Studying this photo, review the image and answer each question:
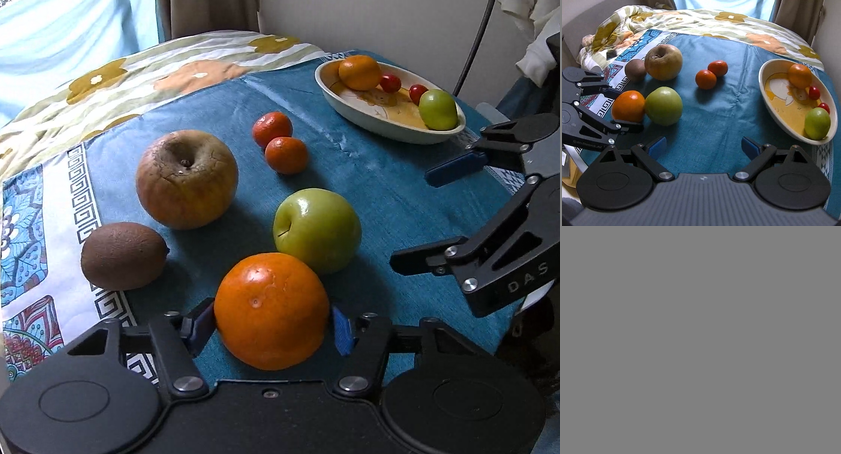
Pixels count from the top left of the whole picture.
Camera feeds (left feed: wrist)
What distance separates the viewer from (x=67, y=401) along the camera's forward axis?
41mm

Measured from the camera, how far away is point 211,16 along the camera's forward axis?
1.155 meters

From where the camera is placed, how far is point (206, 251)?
0.196 metres

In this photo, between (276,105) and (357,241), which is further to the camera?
(276,105)

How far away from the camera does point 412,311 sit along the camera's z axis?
171 mm

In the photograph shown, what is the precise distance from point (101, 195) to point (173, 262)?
11.7 centimetres

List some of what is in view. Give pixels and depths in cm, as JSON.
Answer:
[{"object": "green apple", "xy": [317, 229], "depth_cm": 15.6}, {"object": "kiwi", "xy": [123, 256], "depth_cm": 15.5}, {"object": "big orange", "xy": [271, 310], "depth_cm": 11.7}, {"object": "wrinkled brown apple", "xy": [186, 178], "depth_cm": 16.3}, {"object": "blue cloth", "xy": [381, 190], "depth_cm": 23.7}]

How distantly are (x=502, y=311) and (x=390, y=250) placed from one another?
11.4 cm

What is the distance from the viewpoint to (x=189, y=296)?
17.5 cm

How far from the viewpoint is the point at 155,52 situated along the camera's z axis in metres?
0.902

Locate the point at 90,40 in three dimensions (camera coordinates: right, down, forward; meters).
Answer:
(-0.948, -0.974, 0.934)

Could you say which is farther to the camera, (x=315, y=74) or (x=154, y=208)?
(x=315, y=74)

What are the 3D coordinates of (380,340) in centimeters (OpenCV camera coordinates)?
(3.3, 3.7, 8.2)

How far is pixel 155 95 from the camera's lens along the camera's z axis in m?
0.696

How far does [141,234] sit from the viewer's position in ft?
0.545

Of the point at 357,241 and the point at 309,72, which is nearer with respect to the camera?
the point at 357,241

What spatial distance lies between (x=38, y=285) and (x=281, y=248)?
20.5 cm

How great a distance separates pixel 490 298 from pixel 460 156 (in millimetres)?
140
